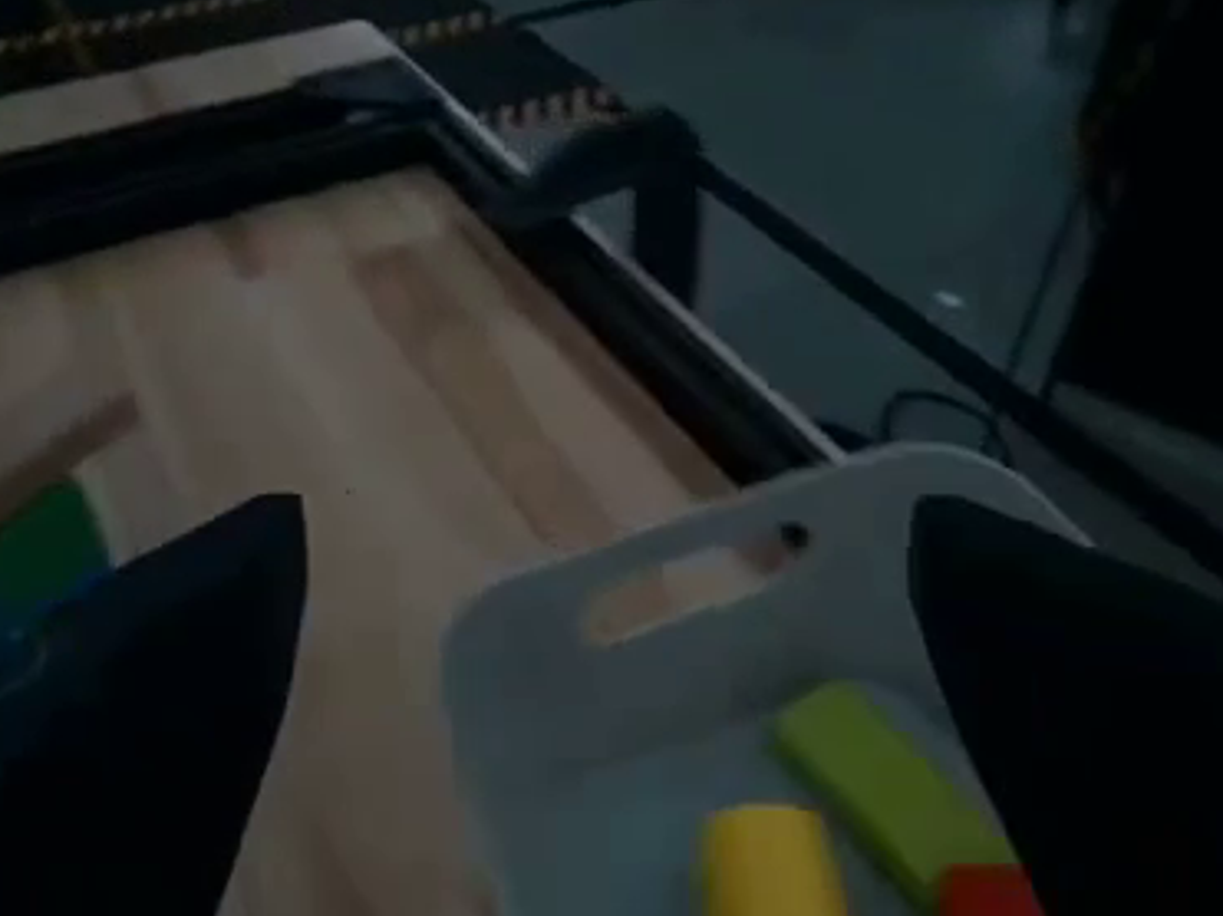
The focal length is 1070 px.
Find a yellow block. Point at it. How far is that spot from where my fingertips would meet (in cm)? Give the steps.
Where the fingertips would meet: at (617, 534), depth ≈ 10.9 cm
Yellow block: at (773, 874), depth ≈ 21.3 cm
Ahead = object depth - fingertip depth = 21.3 - 10.9 = 10.4 cm
Right of the fingertips ≈ 4.1 cm
Down from the fingertips ≈ 8.6 cm
Distance = √(ahead² + right² + down²) = √(10.4² + 4.1² + 8.6²) = 14.1 cm
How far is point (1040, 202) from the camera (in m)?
2.026
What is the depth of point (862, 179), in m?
2.114
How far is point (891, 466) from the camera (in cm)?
23.9
